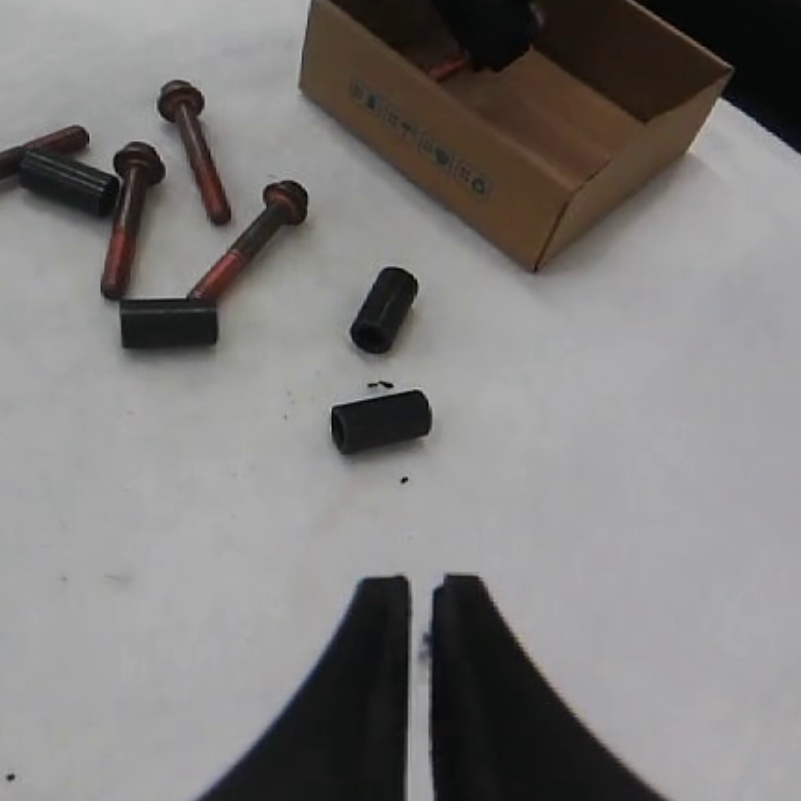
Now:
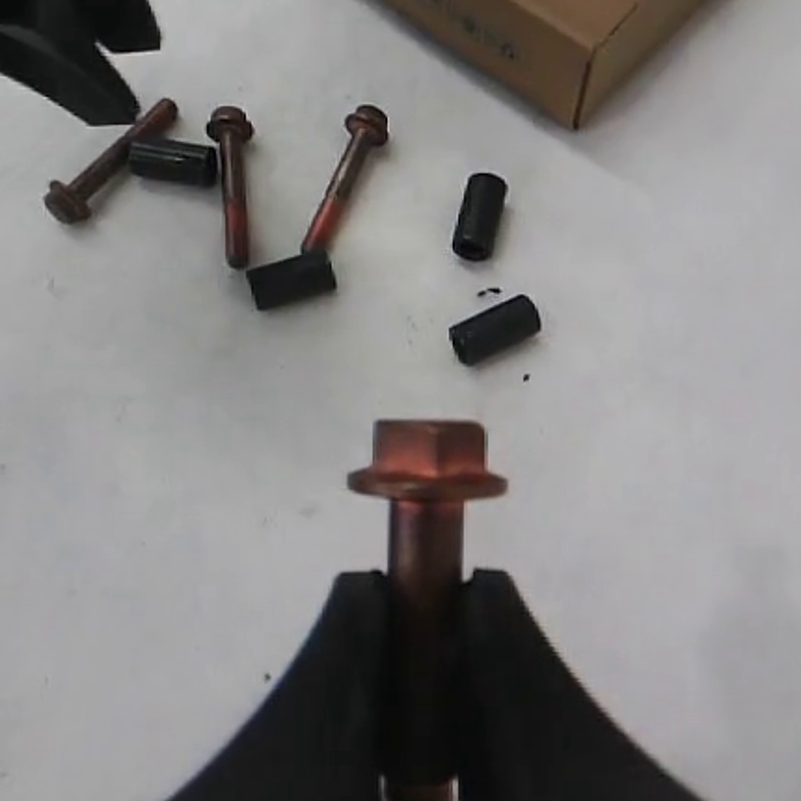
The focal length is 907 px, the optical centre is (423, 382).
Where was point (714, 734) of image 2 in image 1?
out of view
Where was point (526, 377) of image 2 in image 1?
[403, 480]
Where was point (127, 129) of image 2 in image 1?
[27, 141]
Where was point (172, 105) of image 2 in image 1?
[83, 133]
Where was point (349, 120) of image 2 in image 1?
[268, 190]
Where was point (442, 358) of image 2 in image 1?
[317, 441]
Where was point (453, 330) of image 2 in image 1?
[336, 409]
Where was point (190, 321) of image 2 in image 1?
[39, 344]
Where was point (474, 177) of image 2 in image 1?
[386, 271]
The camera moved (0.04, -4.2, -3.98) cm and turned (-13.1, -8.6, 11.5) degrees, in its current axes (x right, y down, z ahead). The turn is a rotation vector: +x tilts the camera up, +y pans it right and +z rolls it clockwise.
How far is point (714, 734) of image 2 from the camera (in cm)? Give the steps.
Match in image 1: out of view, so can't triangulate
Estimated depth ≈ 31.6 cm
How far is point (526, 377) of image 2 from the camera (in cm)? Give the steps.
Match in image 1: (403, 480)
Lens distortion: small
Corrected for the turn = (403, 480) rotated by (13.1, 8.6, -11.5) degrees = (539, 261)
Disparity in y = 261 − 377 = -116 px
Pixels from centre = 261 − 382 = -121 px
Depth = (focal length × move down − pixels from centre × move ahead) / disparity = (907 × (-4.2) − (-121) × (-3.98)) / (-116) = (-3809.4 − 481.58) / (-116) = -4290.98 / (-116) = 37.0 cm
